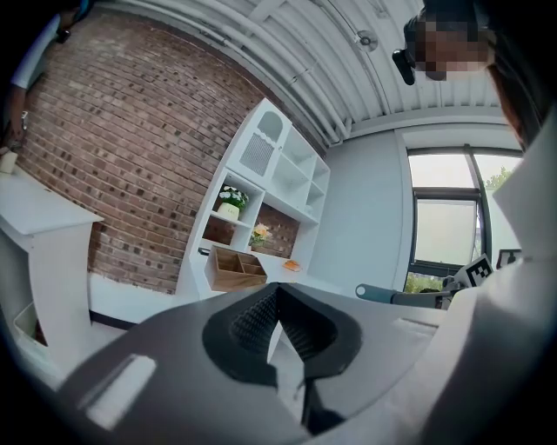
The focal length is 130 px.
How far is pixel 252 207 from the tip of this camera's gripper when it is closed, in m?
0.77

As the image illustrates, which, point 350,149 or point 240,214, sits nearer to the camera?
point 240,214

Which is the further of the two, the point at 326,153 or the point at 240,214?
the point at 326,153

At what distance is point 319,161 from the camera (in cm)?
127.5

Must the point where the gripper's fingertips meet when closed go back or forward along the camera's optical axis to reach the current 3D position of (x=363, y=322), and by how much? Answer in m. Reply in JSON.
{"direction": "back", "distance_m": 0.069}

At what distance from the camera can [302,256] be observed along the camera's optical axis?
128.0 cm

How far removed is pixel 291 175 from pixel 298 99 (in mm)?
1045

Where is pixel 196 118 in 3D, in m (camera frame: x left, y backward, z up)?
(0.612, -0.745, 0.759)

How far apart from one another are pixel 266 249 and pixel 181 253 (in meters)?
0.75

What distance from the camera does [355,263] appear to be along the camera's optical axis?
1.14m

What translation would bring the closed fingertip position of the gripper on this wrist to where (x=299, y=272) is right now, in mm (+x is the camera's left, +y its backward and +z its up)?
(-205, -1107, -464)

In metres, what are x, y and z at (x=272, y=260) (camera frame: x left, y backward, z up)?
(0.048, -1.197, -0.383)

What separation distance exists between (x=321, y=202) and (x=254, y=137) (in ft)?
2.96

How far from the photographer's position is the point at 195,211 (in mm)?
834

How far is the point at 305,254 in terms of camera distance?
1.26 m

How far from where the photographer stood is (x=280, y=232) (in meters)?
1.38

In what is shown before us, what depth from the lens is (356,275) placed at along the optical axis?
1.09 metres

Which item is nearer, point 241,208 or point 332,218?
point 241,208

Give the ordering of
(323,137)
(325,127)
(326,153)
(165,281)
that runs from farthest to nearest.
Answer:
(326,153)
(323,137)
(325,127)
(165,281)

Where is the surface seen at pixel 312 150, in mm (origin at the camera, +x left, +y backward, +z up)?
(-334, -1184, 678)

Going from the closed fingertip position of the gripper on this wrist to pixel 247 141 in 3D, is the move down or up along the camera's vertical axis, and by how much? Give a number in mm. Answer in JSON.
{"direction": "up", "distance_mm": 529}

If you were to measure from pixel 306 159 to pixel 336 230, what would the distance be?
844 millimetres

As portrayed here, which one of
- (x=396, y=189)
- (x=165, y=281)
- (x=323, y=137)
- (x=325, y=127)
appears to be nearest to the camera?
(x=165, y=281)

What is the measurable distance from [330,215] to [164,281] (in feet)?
5.63

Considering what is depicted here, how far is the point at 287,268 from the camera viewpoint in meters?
1.18

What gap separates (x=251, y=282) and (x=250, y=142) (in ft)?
2.50

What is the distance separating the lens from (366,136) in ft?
4.96
